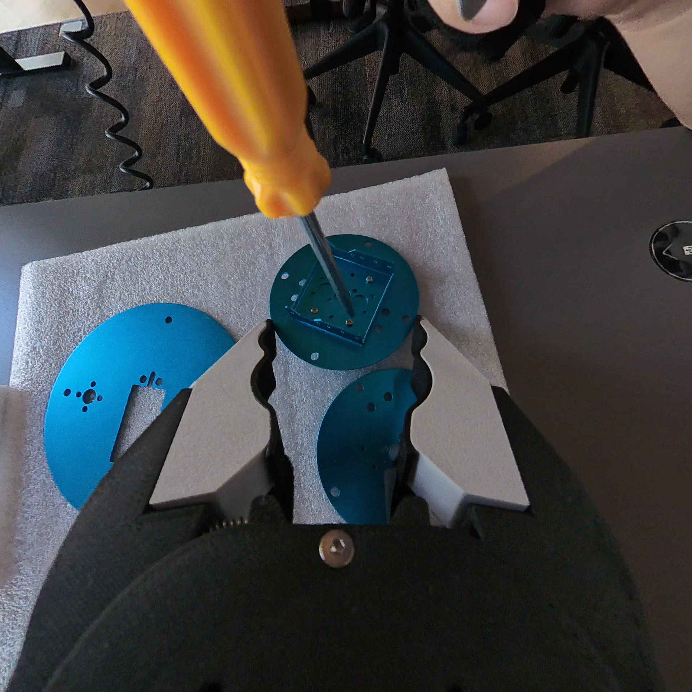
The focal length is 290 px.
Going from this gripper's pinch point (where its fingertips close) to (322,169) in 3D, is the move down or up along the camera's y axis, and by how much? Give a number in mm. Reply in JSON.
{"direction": "up", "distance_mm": 21}

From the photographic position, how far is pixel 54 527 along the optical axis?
0.153 meters

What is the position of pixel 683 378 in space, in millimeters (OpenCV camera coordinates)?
(159, 15, 136)

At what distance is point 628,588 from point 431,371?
0.061 meters

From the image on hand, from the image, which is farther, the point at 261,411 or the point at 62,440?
the point at 62,440

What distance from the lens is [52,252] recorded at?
0.197 meters

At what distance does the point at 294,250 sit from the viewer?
0.173m

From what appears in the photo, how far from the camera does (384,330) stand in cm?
14.3

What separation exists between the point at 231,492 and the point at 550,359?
6.04 inches

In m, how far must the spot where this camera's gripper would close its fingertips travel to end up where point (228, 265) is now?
0.083

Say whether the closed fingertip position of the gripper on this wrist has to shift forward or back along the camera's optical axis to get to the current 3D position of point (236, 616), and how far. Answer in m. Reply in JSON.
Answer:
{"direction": "back", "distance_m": 0.110}

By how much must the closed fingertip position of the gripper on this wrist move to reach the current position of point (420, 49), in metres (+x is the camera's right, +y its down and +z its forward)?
(0.229, -0.896, 0.739)

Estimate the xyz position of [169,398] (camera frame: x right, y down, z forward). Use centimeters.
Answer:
(-9.7, 2.9, 16.0)

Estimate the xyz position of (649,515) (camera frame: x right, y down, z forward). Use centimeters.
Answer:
(13.2, 7.4, 12.6)

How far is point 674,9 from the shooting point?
0.358ft

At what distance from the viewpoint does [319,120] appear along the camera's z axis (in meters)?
1.087

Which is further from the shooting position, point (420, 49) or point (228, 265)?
point (420, 49)

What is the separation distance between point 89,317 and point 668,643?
1.065ft

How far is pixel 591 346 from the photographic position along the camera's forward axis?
14.5 cm

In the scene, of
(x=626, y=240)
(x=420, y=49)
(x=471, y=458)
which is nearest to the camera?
(x=471, y=458)

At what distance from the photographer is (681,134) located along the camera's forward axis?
0.162 meters

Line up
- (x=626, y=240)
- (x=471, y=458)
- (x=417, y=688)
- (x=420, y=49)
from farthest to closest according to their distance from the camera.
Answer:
(x=420, y=49) → (x=626, y=240) → (x=471, y=458) → (x=417, y=688)

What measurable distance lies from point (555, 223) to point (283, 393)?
0.176m

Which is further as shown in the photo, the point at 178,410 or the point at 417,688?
the point at 178,410

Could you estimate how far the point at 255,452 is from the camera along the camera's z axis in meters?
0.071

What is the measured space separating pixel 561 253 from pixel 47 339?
0.999 feet

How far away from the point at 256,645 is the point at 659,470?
0.177 metres
